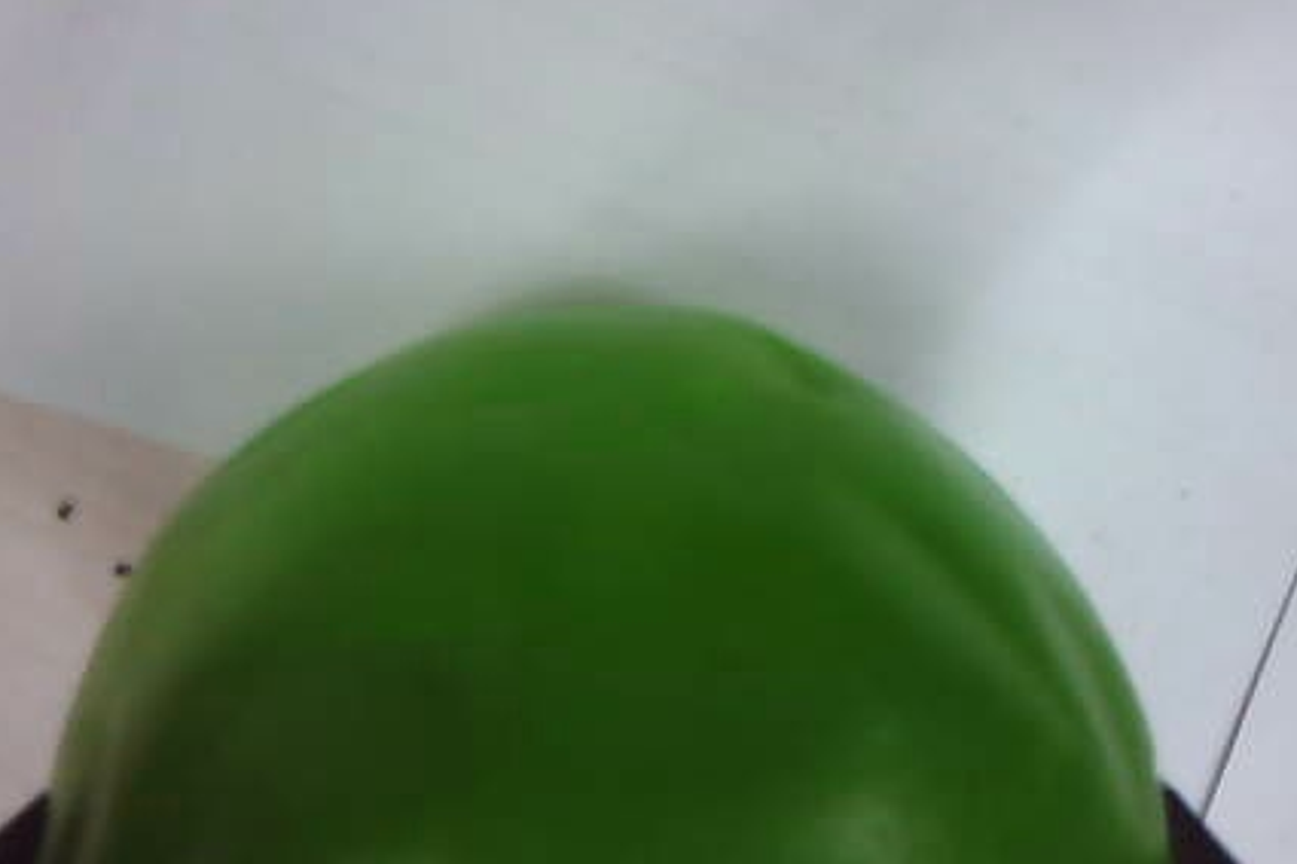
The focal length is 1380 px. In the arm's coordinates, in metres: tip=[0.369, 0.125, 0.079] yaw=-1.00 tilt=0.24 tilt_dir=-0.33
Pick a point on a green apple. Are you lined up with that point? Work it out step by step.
Green apple: at (599, 694)
Where the gripper would land: (569, 486)
Gap right in the image ≈ -0.002 m
Gap up in the image ≈ 0.021 m (measured in the arm's xy plane; from this camera angle, the point appears below the landing spot)
Image right, in the arm's axes = (cos(yaw), sin(yaw)) = (cos(-1.00), sin(-1.00)) = (0.540, -0.841)
Image up, in the arm's axes = (-sin(yaw), cos(yaw)) = (0.841, 0.540)
Move = gap right × image right + gap up × image up = -0.002 × (0.540, -0.841) + 0.021 × (0.841, 0.540) = (0.017, 0.013) m
Goal = tip + move = (0.369, 0.125) + (0.017, 0.013) = (0.386, 0.138) m
Distance to move = √(0.017² + 0.013²) = 0.021 m
Lined up (within 0.02 m)? 0.021 ≥ 0.02, so no
